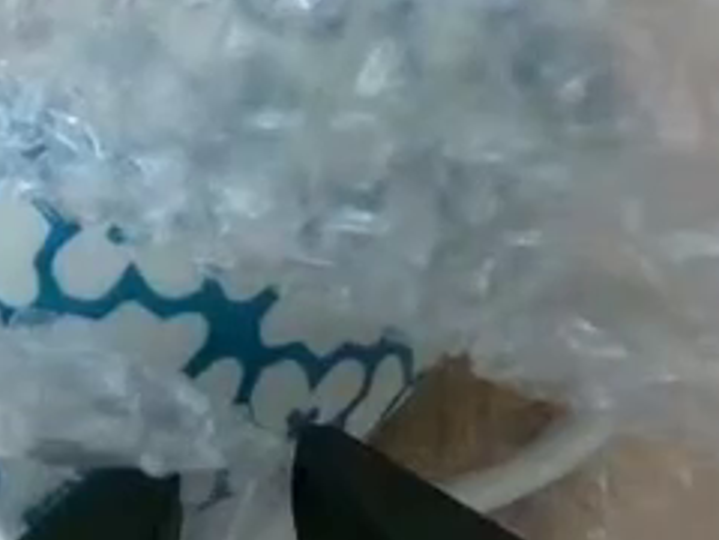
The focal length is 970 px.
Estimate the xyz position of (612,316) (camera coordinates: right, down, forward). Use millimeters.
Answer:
(40, 8, 173)

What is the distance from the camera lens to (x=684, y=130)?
0.19m

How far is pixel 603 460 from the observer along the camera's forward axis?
0.574 ft

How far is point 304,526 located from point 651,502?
3.63 inches

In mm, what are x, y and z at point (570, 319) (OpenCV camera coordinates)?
(33, 8, 171)

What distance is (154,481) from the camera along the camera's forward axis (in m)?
0.09

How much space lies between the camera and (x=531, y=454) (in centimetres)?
16.6

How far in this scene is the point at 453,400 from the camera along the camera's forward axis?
0.18m

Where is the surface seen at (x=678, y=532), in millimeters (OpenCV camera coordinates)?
(50, 43, 170)

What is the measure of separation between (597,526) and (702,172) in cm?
6.5

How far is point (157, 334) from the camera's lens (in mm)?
101

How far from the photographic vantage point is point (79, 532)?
0.240 ft

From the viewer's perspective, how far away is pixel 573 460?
0.17m

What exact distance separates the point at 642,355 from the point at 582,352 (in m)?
0.01

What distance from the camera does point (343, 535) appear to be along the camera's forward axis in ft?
0.28
